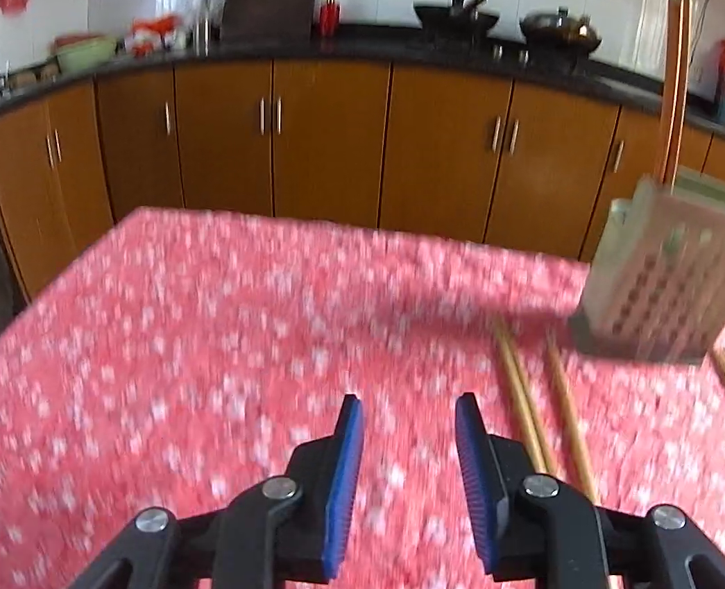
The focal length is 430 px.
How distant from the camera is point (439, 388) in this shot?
0.27m

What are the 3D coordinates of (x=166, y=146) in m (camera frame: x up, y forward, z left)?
(0.553, 1.418, 0.749)

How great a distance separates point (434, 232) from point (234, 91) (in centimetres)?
86.5

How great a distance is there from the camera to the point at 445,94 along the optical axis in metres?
1.22

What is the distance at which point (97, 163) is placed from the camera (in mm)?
1442

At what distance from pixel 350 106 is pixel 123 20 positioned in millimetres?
1528

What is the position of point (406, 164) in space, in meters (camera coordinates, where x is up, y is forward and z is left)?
(0.432, 1.371, -0.139)

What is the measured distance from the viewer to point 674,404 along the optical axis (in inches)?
9.79

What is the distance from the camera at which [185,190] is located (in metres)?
1.52

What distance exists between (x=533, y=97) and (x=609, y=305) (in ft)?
3.83

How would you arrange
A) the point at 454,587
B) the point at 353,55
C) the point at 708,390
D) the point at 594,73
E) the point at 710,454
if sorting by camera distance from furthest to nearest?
the point at 594,73, the point at 353,55, the point at 708,390, the point at 710,454, the point at 454,587

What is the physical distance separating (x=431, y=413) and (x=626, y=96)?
1.40 metres

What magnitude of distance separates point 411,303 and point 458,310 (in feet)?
0.12

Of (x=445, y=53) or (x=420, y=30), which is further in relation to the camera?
(x=420, y=30)

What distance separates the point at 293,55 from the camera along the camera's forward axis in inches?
47.18

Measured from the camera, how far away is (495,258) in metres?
0.40

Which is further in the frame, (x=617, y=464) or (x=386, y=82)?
(x=386, y=82)

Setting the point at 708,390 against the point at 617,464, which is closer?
the point at 617,464

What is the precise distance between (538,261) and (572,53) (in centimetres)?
133.1

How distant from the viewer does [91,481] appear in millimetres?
189

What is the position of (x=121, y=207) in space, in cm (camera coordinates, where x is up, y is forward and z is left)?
(37.2, 160.4, 104.9)

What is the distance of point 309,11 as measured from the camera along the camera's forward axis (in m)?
1.53

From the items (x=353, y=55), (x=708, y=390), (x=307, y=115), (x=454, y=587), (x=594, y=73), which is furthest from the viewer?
(x=594, y=73)
